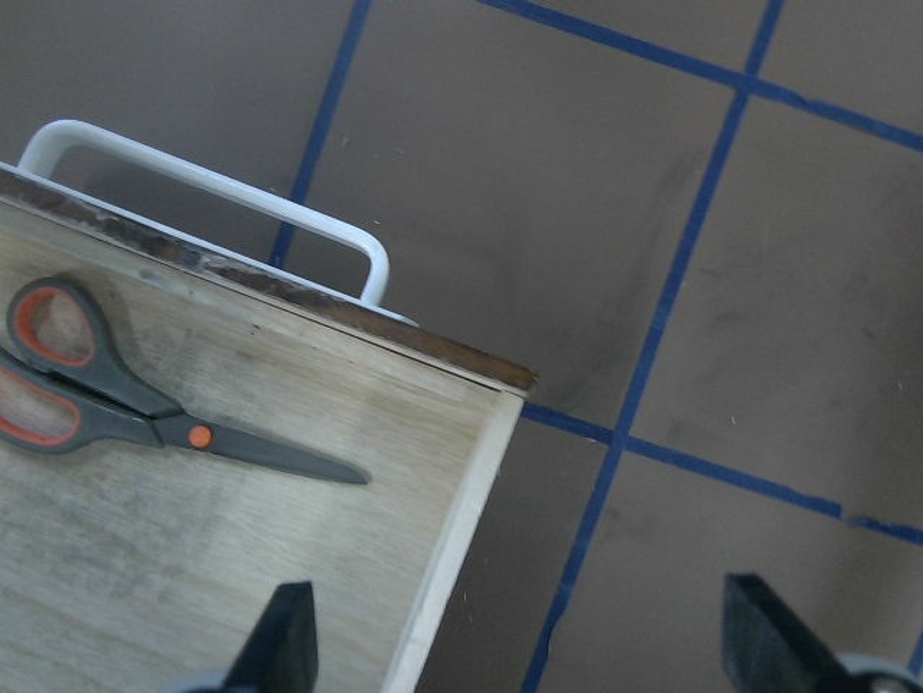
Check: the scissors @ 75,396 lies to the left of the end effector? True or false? true
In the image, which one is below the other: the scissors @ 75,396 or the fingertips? the fingertips
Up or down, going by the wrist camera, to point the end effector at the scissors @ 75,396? up
